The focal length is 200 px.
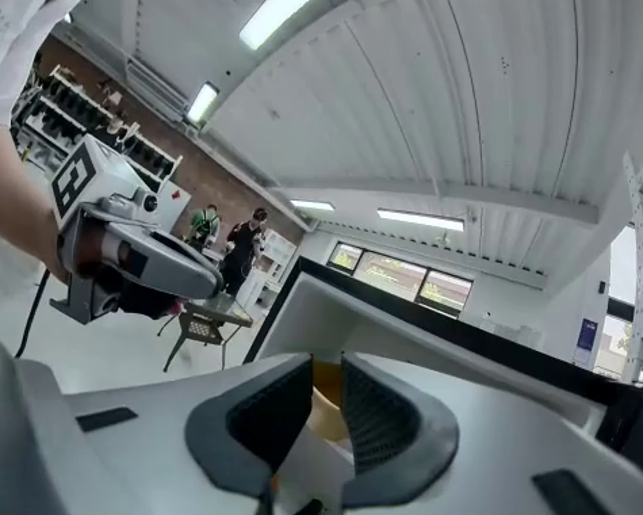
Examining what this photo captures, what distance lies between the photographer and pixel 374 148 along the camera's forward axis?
86.92 inches

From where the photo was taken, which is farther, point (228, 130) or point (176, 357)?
point (228, 130)

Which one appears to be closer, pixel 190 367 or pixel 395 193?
pixel 190 367

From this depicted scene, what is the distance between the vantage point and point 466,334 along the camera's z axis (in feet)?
0.494

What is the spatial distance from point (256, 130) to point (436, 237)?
361.4cm

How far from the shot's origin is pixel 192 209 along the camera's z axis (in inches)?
151.28

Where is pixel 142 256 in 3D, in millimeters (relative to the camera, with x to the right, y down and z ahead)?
(-131, 1, 123)

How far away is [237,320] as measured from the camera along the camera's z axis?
162.6cm

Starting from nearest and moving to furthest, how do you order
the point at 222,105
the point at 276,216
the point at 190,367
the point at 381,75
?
the point at 381,75 < the point at 190,367 < the point at 222,105 < the point at 276,216

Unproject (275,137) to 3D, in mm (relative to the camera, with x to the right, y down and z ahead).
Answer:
(-744, -1902, 2923)

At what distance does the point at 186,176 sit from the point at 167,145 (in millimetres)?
736

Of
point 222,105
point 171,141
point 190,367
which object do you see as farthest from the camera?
point 171,141

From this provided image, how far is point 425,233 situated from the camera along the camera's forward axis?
3.438 m

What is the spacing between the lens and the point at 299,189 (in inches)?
150.47

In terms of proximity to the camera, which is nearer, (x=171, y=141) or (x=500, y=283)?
(x=500, y=283)

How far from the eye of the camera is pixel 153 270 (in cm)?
12.9

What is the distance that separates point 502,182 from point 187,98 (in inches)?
185.77

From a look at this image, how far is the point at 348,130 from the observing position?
213.5 centimetres

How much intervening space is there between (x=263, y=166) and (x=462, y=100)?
383.6 cm

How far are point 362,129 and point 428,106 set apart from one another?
0.813 m

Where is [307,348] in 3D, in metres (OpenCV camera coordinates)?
(-0.024, 0.158, 0.337)

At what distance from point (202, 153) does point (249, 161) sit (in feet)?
3.378

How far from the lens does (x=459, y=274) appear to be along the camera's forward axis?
3.345 meters
